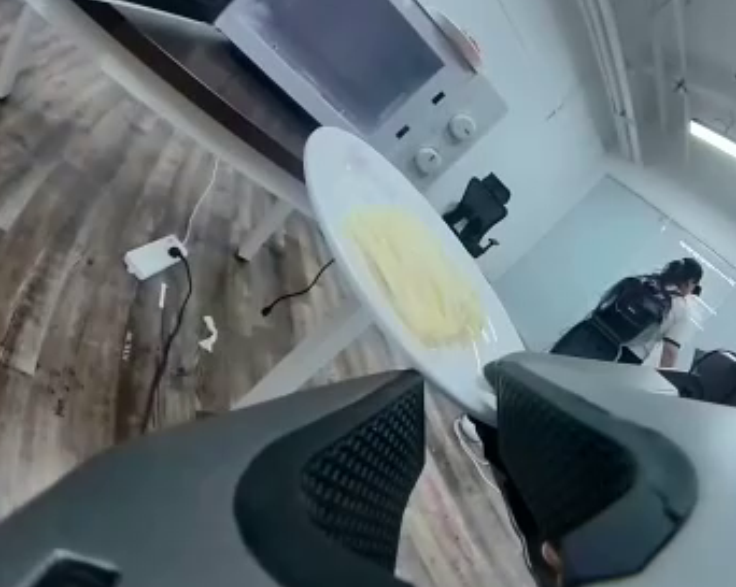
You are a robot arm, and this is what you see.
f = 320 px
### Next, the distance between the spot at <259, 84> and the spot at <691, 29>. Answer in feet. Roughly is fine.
13 feet

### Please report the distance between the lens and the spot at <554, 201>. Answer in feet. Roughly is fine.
12 feet

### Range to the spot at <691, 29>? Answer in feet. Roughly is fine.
4 feet

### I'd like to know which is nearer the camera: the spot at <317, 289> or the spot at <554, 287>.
the spot at <317, 289>

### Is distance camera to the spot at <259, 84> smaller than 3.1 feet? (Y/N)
Y

